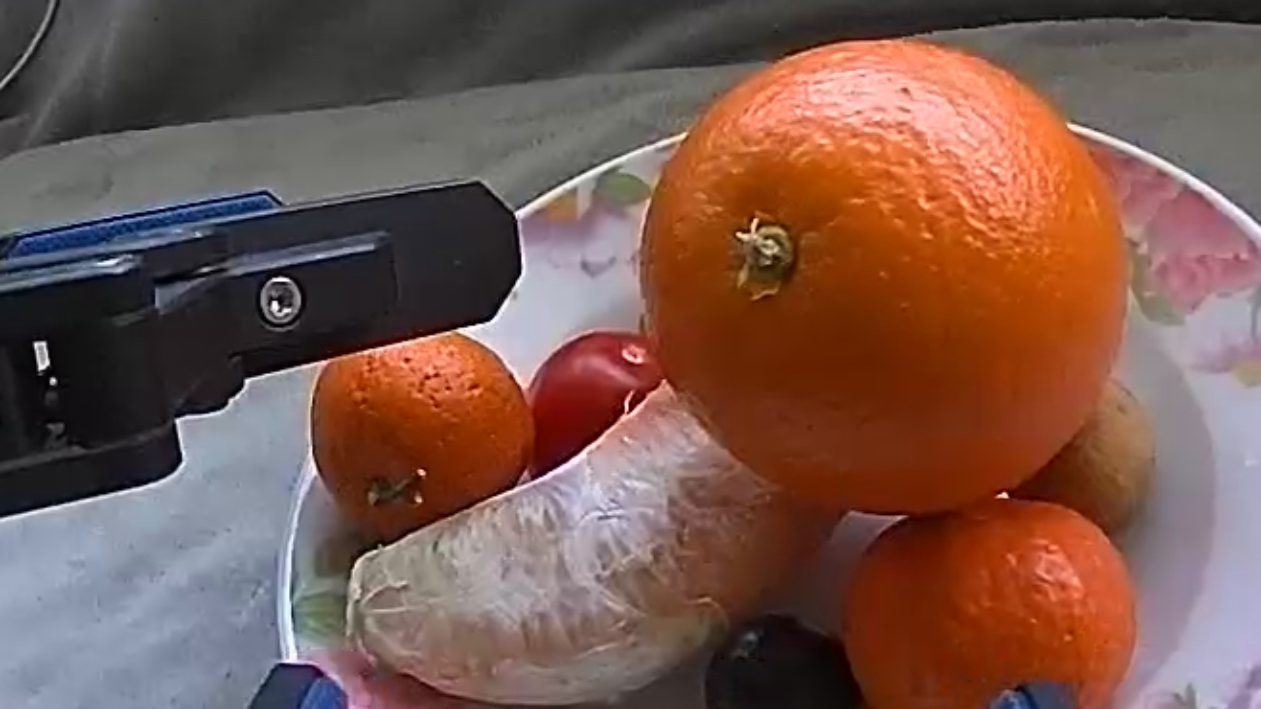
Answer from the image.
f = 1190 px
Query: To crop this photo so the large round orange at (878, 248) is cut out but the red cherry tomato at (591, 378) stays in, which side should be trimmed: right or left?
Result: right
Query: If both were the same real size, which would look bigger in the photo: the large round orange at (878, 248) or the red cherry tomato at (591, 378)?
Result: the large round orange
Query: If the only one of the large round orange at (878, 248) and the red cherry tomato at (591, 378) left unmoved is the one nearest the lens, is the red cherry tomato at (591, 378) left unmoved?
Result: no
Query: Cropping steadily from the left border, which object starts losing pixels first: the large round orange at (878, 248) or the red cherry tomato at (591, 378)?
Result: the red cherry tomato
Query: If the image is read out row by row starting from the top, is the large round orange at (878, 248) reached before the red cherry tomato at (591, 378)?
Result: yes
